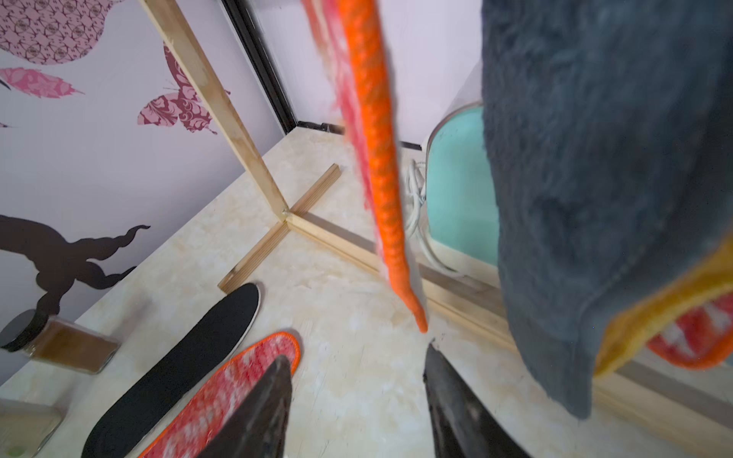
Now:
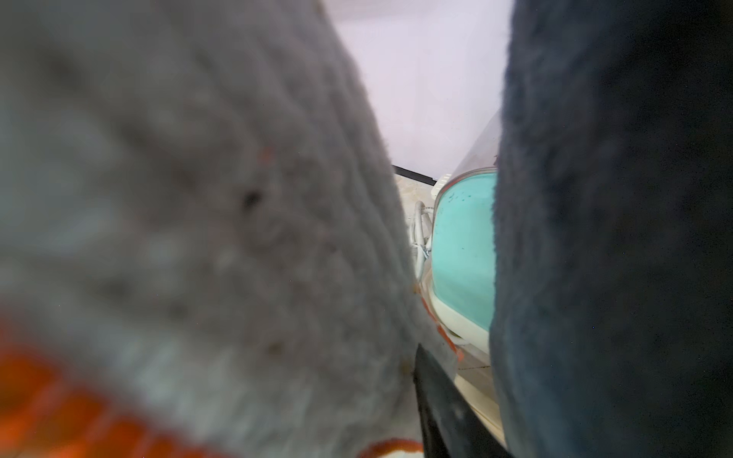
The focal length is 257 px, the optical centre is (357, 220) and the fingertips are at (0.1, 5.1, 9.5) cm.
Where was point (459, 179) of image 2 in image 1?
[447, 119]
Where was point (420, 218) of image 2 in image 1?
[414, 173]
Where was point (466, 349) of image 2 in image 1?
[462, 281]
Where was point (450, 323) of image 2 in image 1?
[444, 259]
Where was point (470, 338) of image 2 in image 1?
[465, 270]
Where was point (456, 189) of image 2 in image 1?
[444, 128]
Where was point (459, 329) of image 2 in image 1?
[453, 263]
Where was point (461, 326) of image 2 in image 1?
[455, 260]
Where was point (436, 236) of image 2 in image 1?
[429, 179]
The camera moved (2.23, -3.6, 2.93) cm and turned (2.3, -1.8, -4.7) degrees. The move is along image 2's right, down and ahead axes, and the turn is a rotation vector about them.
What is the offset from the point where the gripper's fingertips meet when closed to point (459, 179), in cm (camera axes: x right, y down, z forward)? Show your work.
Match in image 1: (447, 119)
Lens distortion: small, but non-square pixels can throw off triangulation
Depth ≈ 18.4 cm
Right of the camera ≈ 7.3 cm
Down from the camera ≈ -2.7 cm
Offset = (right, down, depth) − fingertips = (7.3, -2.7, 18.4) − (0.1, 5.1, 9.5) = (7.2, -7.8, 8.9) cm
Between the fingers? no
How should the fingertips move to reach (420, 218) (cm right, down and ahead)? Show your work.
Match in image 1: (414, 173)
Lens distortion: small, but non-square pixels can throw off triangulation
Depth ≈ 28.4 cm
Right of the camera = (x − centre x) × depth / focal length = (420 − 357) × 28.4 / 257 = 7.0 cm
Down from the camera = (y − centre y) × depth / focal length = (218 − 220) × 28.4 / 257 = -0.2 cm
Offset = (right, down, depth) − fingertips = (7.0, -0.2, 28.4) − (0.1, 5.1, 9.5) = (6.9, -5.3, 18.9) cm
Between the fingers? no
